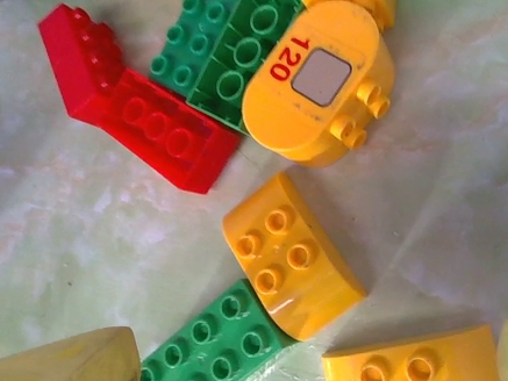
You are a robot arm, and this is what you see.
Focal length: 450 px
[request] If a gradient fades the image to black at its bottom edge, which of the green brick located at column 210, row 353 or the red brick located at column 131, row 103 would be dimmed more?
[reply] The green brick.
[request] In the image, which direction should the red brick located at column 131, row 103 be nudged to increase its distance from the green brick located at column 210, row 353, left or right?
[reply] Left.
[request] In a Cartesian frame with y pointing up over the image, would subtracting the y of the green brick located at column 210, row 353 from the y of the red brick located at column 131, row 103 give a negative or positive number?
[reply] Positive.
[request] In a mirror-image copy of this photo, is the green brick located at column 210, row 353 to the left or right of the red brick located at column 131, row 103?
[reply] Left.
